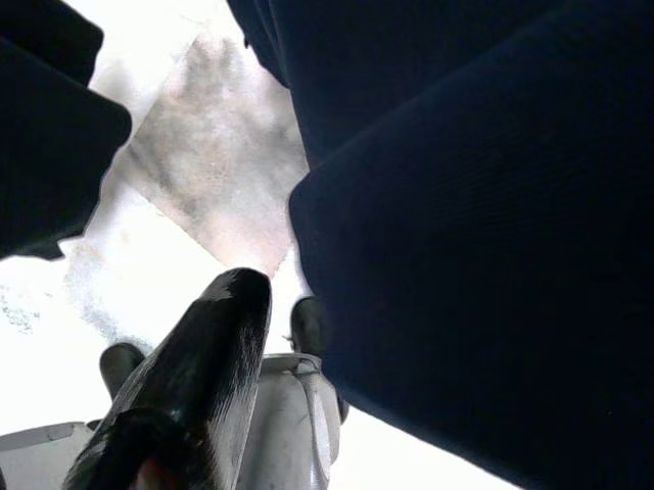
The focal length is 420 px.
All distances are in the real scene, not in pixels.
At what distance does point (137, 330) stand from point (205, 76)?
39.5cm

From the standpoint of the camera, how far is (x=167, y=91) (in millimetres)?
618

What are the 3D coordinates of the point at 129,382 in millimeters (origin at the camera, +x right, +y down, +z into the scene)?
(-31, 22, 64)

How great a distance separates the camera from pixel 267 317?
10.1 centimetres

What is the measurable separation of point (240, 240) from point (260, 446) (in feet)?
1.423

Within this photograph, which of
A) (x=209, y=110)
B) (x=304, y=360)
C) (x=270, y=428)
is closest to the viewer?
(x=270, y=428)

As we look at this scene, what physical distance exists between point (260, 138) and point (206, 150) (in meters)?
0.082

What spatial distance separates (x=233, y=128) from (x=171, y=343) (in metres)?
0.588

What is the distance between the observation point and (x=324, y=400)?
0.276m

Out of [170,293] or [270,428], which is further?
[170,293]

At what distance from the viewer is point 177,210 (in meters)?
0.621

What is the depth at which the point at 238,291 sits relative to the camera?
8.4 centimetres

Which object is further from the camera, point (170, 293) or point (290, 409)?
point (170, 293)

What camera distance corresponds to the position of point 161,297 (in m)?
0.621

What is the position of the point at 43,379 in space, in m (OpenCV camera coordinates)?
(-0.430, 0.214, 0.624)

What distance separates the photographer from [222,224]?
61.9cm

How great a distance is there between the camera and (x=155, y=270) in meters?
0.621

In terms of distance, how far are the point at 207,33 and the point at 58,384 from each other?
57.5 cm

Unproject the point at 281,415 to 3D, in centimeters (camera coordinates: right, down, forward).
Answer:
(-2.5, 9.8, 22.8)

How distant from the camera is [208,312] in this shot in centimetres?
7.4

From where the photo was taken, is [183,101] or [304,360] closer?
[304,360]

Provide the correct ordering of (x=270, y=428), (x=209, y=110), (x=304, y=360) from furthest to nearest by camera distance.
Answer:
(x=209, y=110) > (x=304, y=360) > (x=270, y=428)

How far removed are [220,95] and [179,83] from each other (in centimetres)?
6.5
